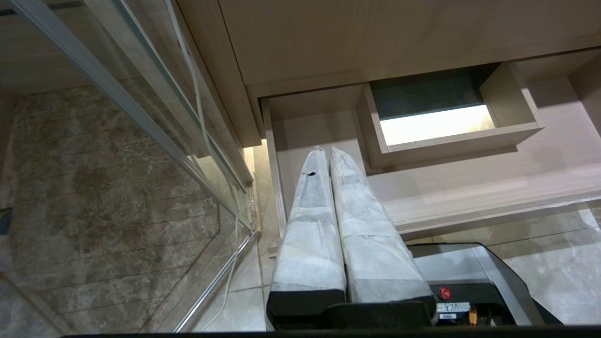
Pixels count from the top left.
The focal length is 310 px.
The extra depth of point [458, 99] over point [381, 137] is 20 centimetres.
The extra depth of point [70, 303] over point [425, 250] is 18 centimetres.
The extra depth of point [64, 119] over point [574, 53] is 39 centimetres.
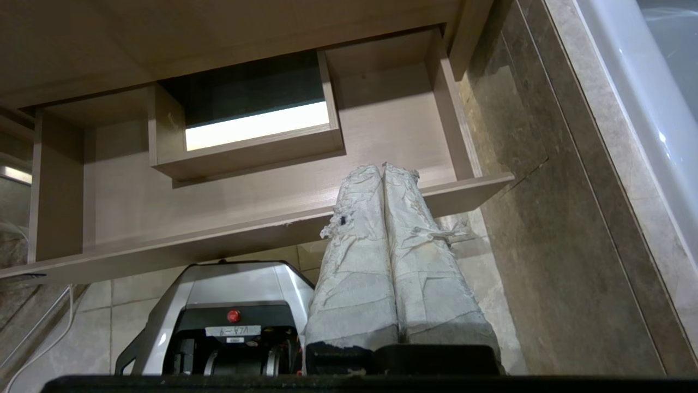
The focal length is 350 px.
The extra depth of point [36, 298] over point [224, 219] is 21 centimetres.
The extra depth of point [272, 363] over point [652, 274] is 32 centimetres.
